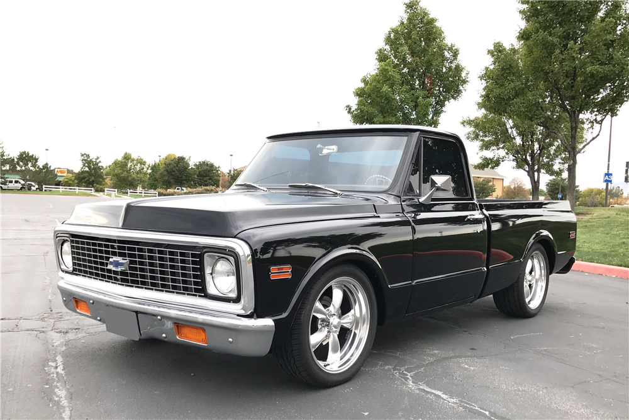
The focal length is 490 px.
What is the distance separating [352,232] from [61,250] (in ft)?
7.05

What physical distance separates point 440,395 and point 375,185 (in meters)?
1.57

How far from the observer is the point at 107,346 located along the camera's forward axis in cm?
392

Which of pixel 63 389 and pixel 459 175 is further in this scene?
pixel 459 175

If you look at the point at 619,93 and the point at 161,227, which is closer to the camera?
the point at 161,227

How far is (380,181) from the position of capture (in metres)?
3.81

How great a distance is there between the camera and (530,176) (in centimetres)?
2880

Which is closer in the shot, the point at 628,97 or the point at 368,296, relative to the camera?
the point at 368,296

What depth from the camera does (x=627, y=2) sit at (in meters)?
13.4

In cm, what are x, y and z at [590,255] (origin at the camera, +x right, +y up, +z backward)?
(583, -97, -1029)

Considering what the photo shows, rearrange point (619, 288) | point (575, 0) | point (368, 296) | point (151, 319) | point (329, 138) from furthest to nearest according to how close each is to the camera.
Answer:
1. point (575, 0)
2. point (619, 288)
3. point (329, 138)
4. point (368, 296)
5. point (151, 319)

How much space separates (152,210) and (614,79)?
14297 mm

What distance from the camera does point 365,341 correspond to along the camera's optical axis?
3.37 meters

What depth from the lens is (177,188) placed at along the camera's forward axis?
77.1m

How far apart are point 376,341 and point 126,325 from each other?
7.06 ft

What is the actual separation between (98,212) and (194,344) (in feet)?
3.99

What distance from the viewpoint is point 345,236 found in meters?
3.10

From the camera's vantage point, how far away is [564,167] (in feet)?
101

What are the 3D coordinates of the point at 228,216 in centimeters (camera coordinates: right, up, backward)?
(-48, -3, -268)

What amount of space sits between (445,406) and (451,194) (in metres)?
1.92

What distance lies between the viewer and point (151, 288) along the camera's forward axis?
289 cm

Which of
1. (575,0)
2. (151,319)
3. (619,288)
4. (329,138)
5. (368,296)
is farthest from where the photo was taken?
(575,0)

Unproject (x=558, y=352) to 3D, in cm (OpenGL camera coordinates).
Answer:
(209, -122, -416)
